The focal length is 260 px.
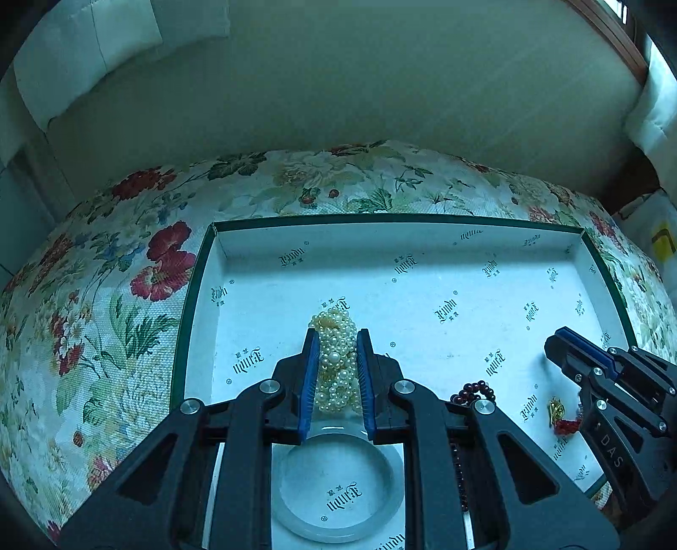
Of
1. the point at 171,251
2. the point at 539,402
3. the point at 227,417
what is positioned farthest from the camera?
the point at 171,251

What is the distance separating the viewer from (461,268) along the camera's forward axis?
17.7cm

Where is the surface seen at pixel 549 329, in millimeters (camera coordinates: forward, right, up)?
(149, 163, -43)

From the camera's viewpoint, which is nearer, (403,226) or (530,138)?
(403,226)

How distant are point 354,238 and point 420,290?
0.055 m

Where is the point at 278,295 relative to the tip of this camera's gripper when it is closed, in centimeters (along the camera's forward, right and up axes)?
(2.8, -3.7, 2.1)

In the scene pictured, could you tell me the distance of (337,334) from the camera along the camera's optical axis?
0.418ft

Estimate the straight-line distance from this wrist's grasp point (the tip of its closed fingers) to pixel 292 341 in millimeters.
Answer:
29

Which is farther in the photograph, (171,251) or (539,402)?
(171,251)

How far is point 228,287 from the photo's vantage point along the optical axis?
0.160 m

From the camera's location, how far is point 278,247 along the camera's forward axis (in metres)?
0.165

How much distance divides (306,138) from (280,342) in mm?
291

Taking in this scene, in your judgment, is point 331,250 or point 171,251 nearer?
point 331,250

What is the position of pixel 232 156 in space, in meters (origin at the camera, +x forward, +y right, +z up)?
(0.291, -0.134, 0.149)

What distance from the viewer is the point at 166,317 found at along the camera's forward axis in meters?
0.147

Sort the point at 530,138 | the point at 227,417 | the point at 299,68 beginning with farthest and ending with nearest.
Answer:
the point at 530,138
the point at 299,68
the point at 227,417

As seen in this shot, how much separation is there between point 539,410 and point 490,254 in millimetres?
127

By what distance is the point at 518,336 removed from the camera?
0.147 metres

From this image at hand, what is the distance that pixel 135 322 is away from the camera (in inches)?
5.58

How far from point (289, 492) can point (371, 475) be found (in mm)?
42

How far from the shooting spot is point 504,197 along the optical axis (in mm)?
255

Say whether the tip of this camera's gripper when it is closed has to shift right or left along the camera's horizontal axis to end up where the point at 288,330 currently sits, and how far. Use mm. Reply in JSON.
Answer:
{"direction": "left", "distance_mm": 28}

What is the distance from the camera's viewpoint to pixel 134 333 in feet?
0.451

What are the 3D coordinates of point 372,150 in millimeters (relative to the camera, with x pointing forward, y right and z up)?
(270, 39, 139)

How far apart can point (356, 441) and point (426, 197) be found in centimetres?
20.5

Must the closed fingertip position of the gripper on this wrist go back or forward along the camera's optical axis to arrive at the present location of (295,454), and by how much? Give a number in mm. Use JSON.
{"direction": "back", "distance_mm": 24}

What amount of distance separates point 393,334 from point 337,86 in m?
0.304
